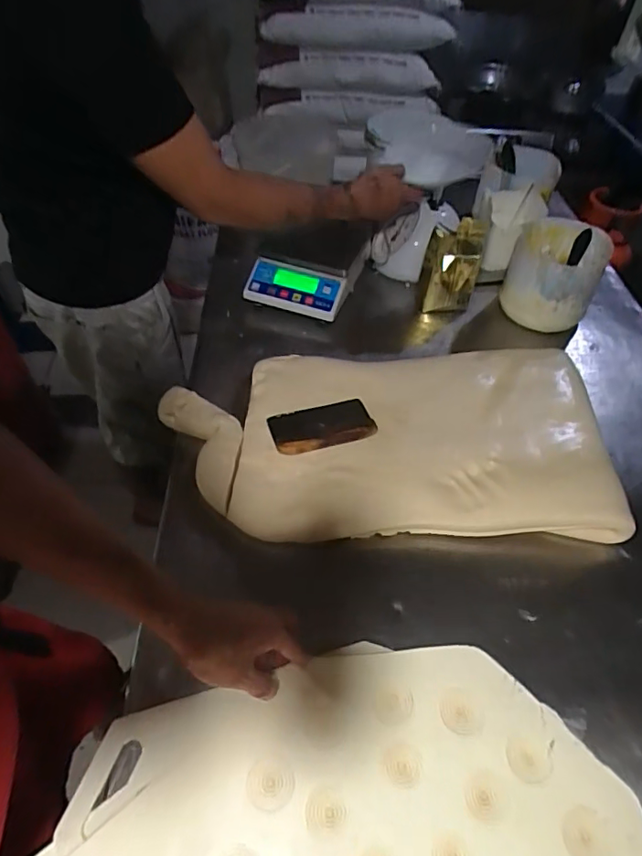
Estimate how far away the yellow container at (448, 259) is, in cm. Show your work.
Edges: (464, 217), (445, 313)
True size ≈ 18.0 cm
Size in pixels = √((464 − 445)² + (313 − 217)²) = 98 px
Focal length ≈ 530 px
Depth = focal length × true size ÷ size in pixels = 530 × 18.0 ÷ 98 = 97.3 cm
